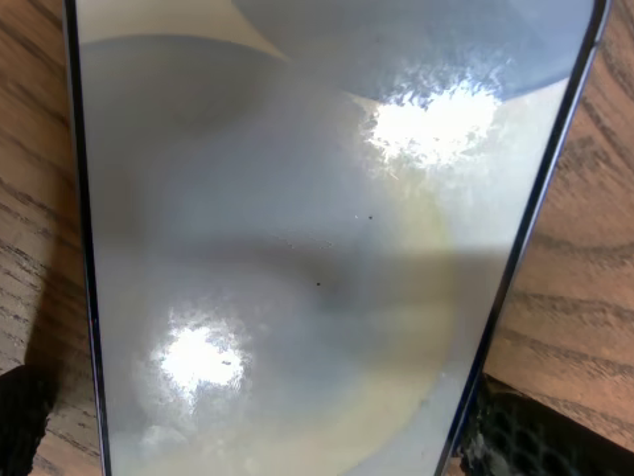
(1) How far does the phone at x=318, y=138 sit to either side of the jaws? Use inches.
Solution: Right: 0.5 inches
(2) Given the wrist camera frame, should the end effector be moved up or down to point directly at the phone?
Solution: Up
